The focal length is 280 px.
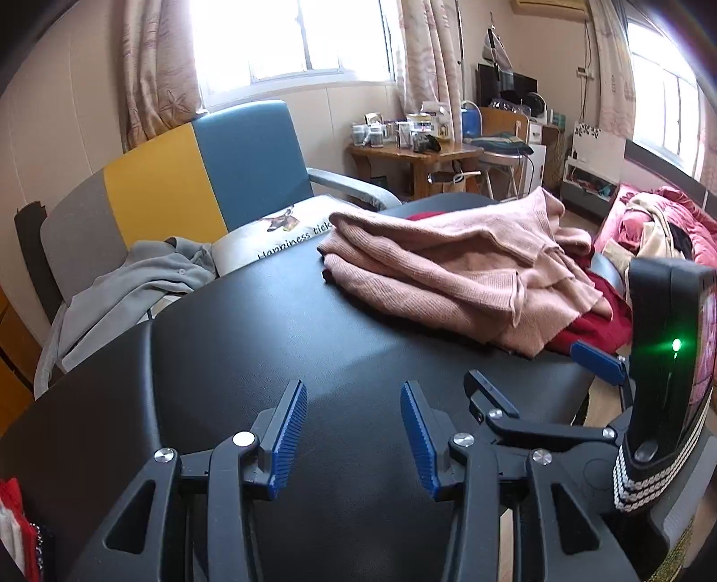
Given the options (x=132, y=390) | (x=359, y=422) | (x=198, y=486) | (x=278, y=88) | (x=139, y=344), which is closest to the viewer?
(x=198, y=486)

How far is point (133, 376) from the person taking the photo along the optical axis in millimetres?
352

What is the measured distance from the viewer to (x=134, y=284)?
0.650 meters

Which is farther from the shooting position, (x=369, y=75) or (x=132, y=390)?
(x=369, y=75)

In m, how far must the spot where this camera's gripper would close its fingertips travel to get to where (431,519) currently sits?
0.170

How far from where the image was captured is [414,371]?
0.987ft

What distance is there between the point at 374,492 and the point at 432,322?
0.667ft

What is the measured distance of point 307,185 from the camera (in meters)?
1.102

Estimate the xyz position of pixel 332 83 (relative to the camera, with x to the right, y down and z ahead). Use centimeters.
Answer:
(-11.6, -134.5, 121.3)

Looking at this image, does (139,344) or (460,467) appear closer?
(460,467)

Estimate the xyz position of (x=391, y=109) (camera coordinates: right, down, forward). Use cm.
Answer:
(23.4, -118.5, 128.1)

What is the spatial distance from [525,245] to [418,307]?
0.173 metres

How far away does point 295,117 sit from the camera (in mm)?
1201

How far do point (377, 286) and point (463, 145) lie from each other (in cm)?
145.4

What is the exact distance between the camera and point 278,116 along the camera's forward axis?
36.72 inches

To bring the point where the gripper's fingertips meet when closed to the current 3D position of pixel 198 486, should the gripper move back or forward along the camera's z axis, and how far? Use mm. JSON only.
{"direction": "back", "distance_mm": 69}

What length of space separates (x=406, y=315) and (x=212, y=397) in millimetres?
272

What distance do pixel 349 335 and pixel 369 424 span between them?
12.7 cm

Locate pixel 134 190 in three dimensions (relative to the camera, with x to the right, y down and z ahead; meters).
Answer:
(-0.773, -0.429, 0.681)

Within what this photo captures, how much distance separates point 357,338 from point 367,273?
95mm

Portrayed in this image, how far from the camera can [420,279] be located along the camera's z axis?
340mm

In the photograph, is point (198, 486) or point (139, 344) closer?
point (198, 486)

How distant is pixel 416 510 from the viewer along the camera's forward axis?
0.627 ft

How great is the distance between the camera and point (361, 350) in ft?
1.100

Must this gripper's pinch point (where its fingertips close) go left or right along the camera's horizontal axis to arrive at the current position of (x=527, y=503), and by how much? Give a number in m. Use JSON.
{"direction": "right", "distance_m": 0.049}

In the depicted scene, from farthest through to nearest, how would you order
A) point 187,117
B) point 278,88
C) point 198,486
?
point 278,88
point 187,117
point 198,486

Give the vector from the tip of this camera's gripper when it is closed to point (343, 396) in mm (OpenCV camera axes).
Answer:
(-10, 59, 162)
